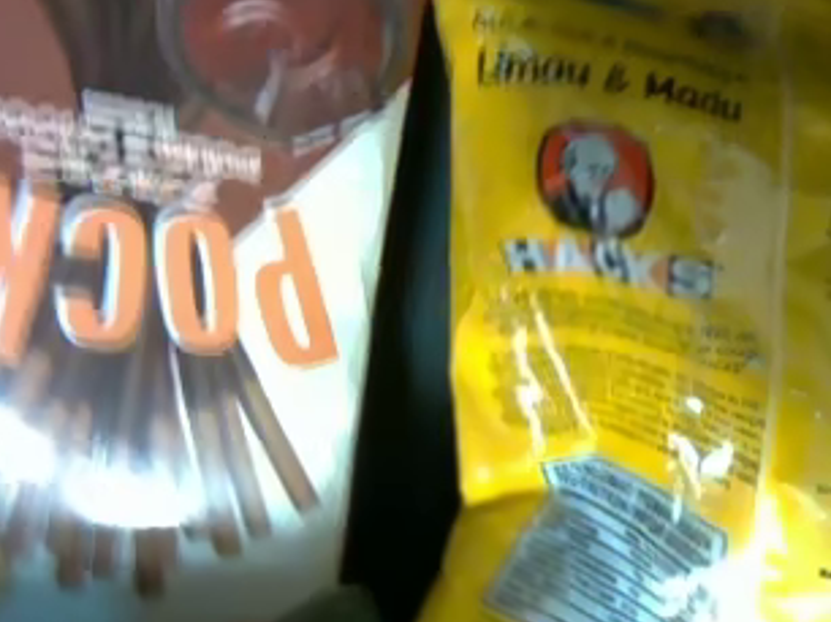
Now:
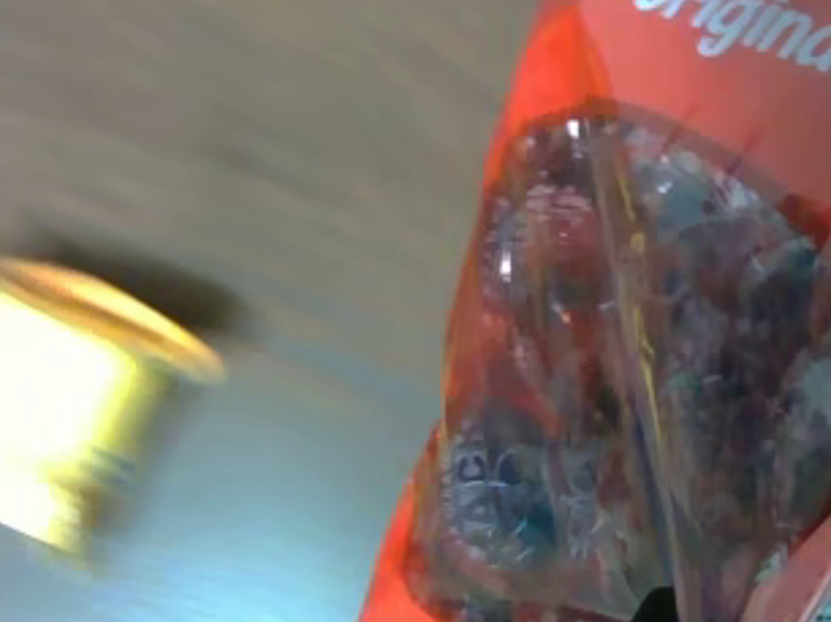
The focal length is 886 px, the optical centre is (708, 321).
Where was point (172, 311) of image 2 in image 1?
out of view
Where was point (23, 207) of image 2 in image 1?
out of view
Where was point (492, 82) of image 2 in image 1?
out of view
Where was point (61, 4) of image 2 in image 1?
out of view
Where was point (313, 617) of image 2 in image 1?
out of view
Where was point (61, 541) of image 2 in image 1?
out of view
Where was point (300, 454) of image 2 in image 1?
out of view
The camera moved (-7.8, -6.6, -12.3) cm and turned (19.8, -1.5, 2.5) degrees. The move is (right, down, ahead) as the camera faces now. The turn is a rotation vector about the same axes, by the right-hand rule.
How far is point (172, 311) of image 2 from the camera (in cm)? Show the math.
Same point in image 1: out of view, so can't triangulate
Depth ≈ 26.1 cm
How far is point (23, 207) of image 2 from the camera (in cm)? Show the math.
Same point in image 1: out of view, so can't triangulate
Depth ≈ 25.6 cm
